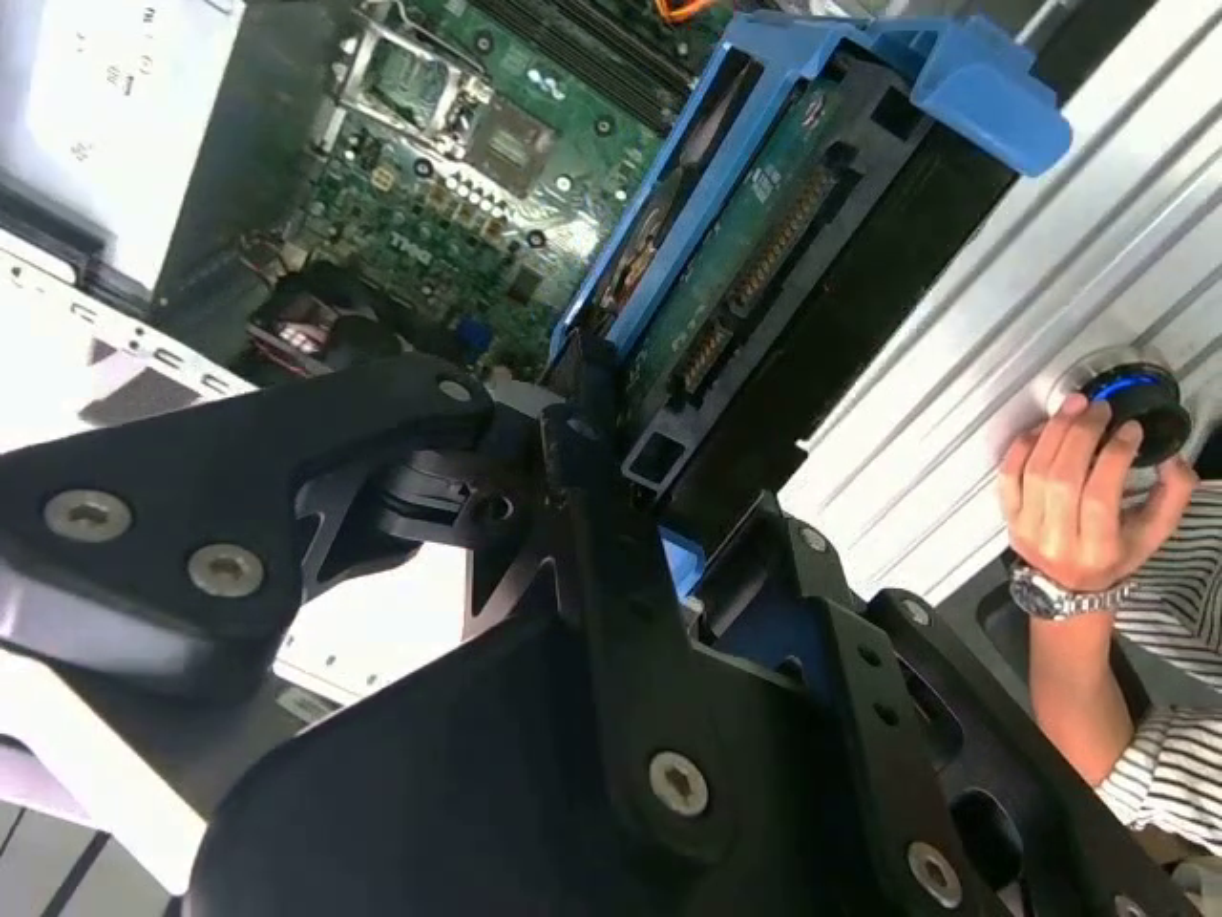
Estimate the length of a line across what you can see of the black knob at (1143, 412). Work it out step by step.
Actual size: about 6.0 cm
Edges: (1119, 368), (1167, 457)
Size in pixels = sqrt((1167 - 1119)^2 + (457 - 368)^2) = 101 px
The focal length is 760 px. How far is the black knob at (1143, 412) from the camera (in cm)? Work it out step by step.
Distance from the camera = focal length * actual size / size in pixels = 760 * 6.0 / 101 = 45.1 cm
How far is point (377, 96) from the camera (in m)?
0.409
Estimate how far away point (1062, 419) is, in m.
0.471
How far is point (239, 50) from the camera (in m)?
0.283
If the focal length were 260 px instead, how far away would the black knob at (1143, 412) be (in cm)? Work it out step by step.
Distance from the camera = focal length * actual size / size in pixels = 260 * 6.0 / 101 = 15.4 cm
